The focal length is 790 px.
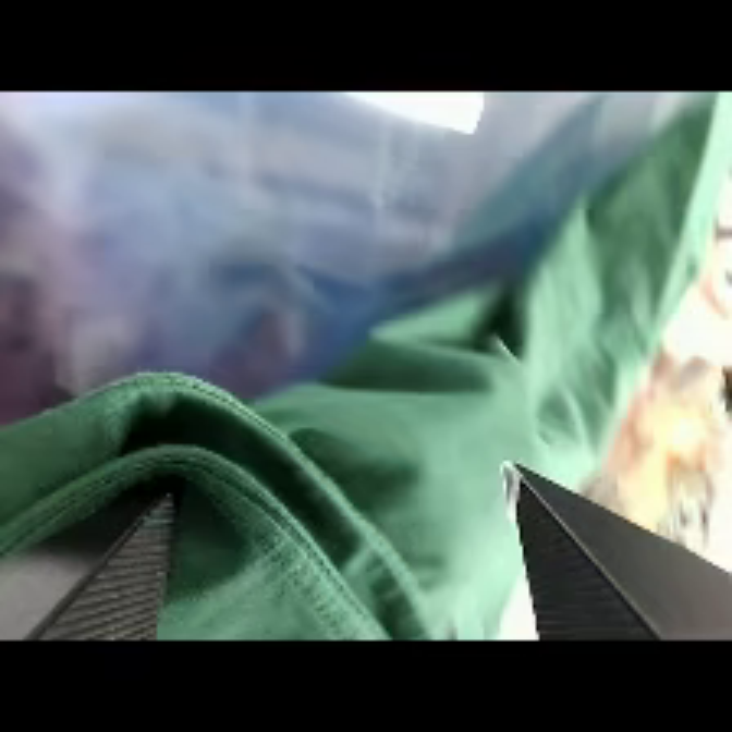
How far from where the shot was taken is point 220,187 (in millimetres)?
196

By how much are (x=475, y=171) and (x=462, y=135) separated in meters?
0.017

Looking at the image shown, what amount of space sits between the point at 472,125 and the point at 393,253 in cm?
5.5

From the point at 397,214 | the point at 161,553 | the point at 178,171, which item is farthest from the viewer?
the point at 397,214

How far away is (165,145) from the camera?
0.587 feet

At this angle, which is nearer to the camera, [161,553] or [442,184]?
[161,553]

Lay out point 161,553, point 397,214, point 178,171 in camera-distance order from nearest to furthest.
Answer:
point 161,553
point 178,171
point 397,214

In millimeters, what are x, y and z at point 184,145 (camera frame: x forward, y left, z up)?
(183, 36, 54)

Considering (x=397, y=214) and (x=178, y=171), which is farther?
(x=397, y=214)

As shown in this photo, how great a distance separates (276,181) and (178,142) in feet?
0.115

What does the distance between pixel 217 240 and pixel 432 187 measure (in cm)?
9.5

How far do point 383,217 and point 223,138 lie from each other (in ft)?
0.239

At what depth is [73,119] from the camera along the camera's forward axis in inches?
6.29

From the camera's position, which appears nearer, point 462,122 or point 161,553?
point 161,553

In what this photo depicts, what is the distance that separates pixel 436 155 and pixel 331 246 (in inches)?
2.17

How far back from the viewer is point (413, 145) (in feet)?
0.820

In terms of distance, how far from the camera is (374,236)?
0.818 feet

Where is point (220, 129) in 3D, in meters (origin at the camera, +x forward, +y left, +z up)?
(0.189, 0.029, 0.060)

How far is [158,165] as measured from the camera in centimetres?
18.0

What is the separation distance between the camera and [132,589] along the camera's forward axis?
0.100 metres

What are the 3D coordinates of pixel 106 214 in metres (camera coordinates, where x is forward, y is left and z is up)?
(0.174, 0.052, 0.037)

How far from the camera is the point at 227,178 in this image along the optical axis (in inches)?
7.75

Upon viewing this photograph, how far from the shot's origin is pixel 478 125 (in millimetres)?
275
